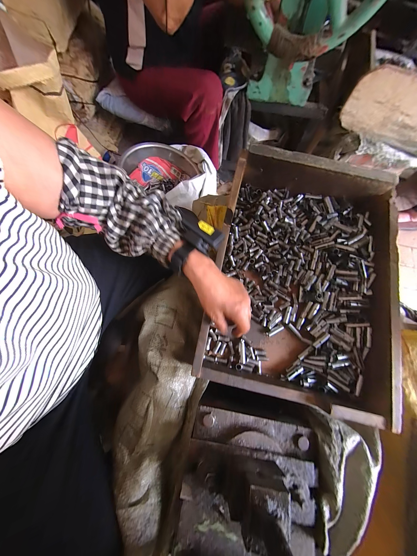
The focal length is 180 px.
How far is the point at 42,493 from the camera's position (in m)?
0.292

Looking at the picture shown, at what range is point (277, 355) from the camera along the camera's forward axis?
368 millimetres

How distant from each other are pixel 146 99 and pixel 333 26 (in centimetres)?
64.6

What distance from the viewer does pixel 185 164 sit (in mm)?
737

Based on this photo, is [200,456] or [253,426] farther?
[253,426]

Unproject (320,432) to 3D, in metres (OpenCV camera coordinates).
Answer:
(0.196, 0.270, 0.308)

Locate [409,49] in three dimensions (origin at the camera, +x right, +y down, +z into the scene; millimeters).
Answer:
(816, -929, 716)

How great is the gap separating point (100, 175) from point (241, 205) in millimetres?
292

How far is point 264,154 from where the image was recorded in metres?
0.353

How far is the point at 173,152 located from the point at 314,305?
0.751 meters

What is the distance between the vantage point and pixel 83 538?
0.262 metres

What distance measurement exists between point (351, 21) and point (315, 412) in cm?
89.3

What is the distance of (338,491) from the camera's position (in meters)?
0.267

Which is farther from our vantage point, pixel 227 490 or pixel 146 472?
pixel 146 472

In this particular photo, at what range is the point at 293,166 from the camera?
1.181ft

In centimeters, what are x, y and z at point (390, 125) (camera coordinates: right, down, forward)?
(61.5, -51.4, 59.4)

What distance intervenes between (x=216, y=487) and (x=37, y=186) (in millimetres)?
469

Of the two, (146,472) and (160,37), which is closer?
(146,472)

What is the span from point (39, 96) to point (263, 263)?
1.790 ft

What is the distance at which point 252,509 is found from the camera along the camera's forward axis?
0.216 m

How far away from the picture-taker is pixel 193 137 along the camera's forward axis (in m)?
0.725
